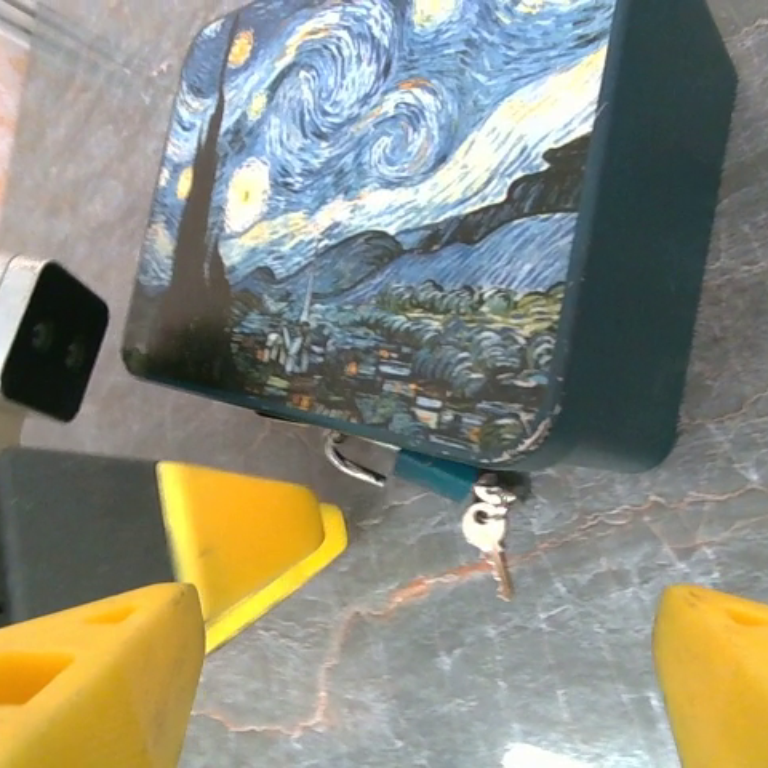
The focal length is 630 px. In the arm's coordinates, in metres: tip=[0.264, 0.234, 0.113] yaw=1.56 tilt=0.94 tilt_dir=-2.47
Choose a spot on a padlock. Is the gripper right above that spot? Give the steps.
Padlock: pixel (389, 208)
Spot straight below the gripper: (670, 574)
Error right in the image ≈ -0.031 m
Error up in the image ≈ 0.086 m
Image right, in the arm's axes = (cos(yaw), sin(yaw)) = (cos(1.56), sin(1.56)) = (0.011, 1.000)
Image up, in the arm's axes = (-sin(yaw), cos(yaw)) = (-1.000, 0.011)
Move = error right * image right + error up * image up = -0.031 * (0.011, 1.000) + 0.086 * (-1.000, 0.011) = (-0.086, -0.030) m
Goal = tip + move = (0.264, 0.234) + (-0.086, -0.030) = (0.178, 0.204) m
Distance to move = sqrt((-0.086)^2 + (-0.030)^2) = 0.091 m
Lined up (within 0.02 m)? 0.091 >= 0.02, so no
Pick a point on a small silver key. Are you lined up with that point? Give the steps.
Small silver key: pixel (492, 541)
Spot straight below the gripper: (670, 574)
Error right in the image ≈ -0.055 m
Error up in the image ≈ 0.008 m
Image right, in the arm's axes = (cos(yaw), sin(yaw)) = (cos(1.56), sin(1.56)) = (0.011, 1.000)
Image up, in the arm's axes = (-sin(yaw), cos(yaw)) = (-1.000, 0.011)
Move = error right * image right + error up * image up = -0.055 * (0.011, 1.000) + 0.008 * (-1.000, 0.011) = (-0.009, -0.055) m
Goal = tip + move = (0.264, 0.234) + (-0.009, -0.055) = (0.255, 0.179) m
Distance to move = sqrt((-0.009)^2 + (-0.055)^2) = 0.056 m
Lined up (within 0.02 m)? 0.056 >= 0.02, so no
